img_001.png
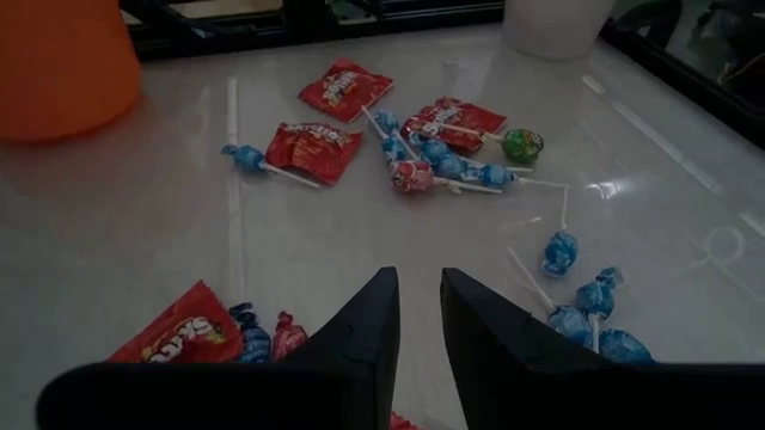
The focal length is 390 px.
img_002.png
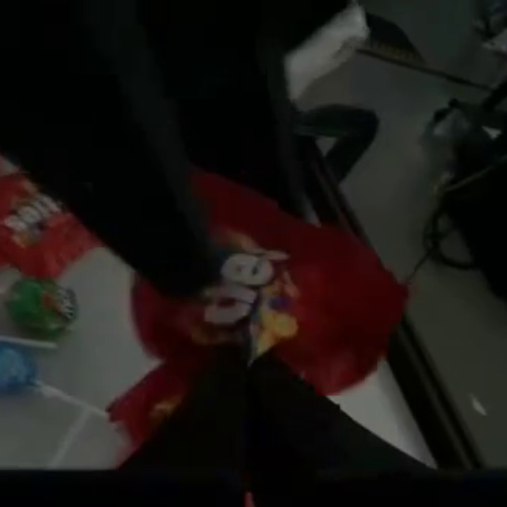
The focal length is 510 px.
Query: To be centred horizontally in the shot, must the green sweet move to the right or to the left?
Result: Right.
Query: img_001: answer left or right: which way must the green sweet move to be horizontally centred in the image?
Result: Left.
